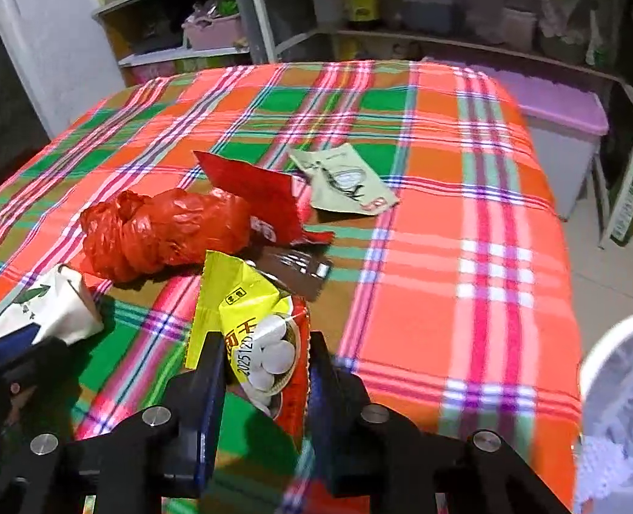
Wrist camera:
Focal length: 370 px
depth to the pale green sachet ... 25 cm
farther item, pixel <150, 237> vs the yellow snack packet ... pixel <150, 237>
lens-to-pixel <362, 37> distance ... 110 cm
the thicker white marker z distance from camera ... not in frame
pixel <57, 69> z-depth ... 101 cm
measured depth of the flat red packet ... 18 cm
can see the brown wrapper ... yes
